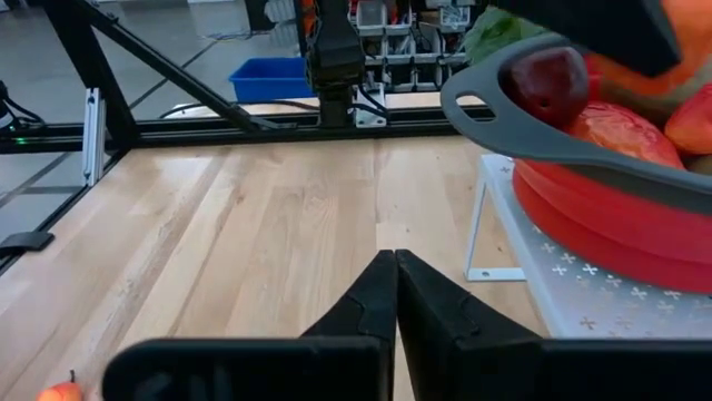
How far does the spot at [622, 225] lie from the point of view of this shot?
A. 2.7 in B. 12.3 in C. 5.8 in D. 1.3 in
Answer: C
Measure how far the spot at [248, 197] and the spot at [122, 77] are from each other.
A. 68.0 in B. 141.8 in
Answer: B
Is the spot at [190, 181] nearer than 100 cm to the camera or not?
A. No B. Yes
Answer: B
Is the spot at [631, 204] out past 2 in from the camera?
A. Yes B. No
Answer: A
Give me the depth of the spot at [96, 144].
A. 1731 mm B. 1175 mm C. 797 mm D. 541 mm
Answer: D
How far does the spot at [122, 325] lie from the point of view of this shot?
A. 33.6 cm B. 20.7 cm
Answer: A
